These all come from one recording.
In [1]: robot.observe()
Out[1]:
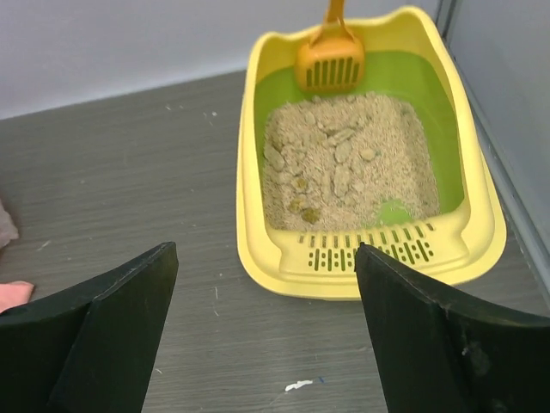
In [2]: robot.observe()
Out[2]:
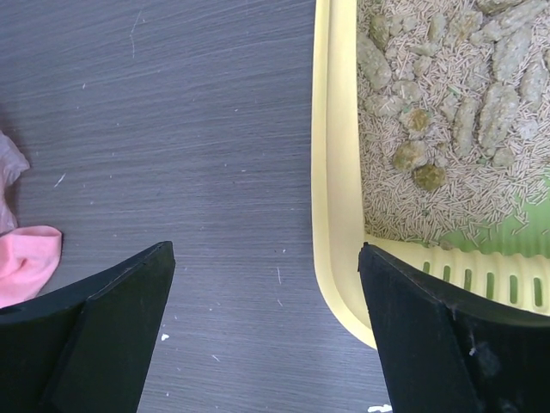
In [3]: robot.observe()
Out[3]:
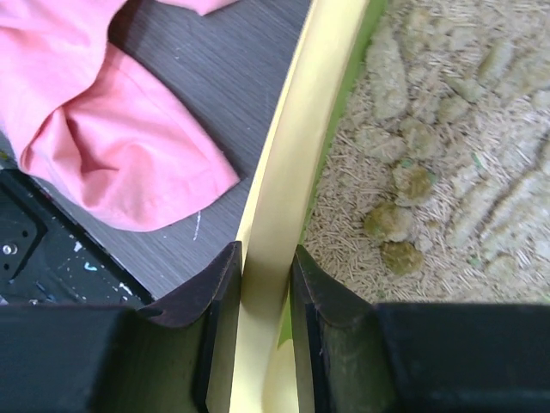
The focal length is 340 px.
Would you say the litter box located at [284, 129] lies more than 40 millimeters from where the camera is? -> yes
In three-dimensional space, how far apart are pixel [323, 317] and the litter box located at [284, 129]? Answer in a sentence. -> That's roughly 60 millimeters.
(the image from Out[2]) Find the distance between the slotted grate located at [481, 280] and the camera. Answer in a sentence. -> The camera is 202 millimeters from the slotted grate located at [481, 280].
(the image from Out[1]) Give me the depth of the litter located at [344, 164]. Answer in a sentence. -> That's 479 millimeters.
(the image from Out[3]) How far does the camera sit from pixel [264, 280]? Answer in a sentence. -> I'd say 123 millimeters.
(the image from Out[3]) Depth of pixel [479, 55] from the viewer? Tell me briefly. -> Looks like 186 millimeters.
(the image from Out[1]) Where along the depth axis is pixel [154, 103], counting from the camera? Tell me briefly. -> 654 millimeters or so.
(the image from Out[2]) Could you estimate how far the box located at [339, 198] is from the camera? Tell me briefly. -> Somewhere near 206 millimeters.
